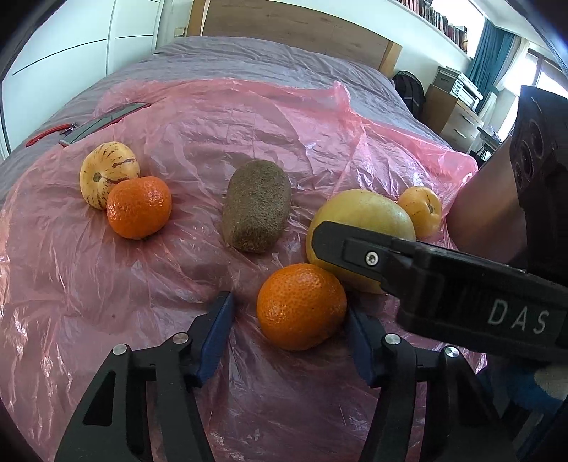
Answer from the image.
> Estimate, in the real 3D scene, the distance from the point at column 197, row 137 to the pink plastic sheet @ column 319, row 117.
17.5 cm.
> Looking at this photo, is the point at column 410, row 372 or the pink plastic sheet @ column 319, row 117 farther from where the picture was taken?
The pink plastic sheet @ column 319, row 117.
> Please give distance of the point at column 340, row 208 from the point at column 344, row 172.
8.3 cm.
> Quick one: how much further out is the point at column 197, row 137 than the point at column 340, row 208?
5.5 cm.
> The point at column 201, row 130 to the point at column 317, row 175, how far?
11.8 cm.
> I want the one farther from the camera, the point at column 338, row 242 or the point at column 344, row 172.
The point at column 344, row 172.
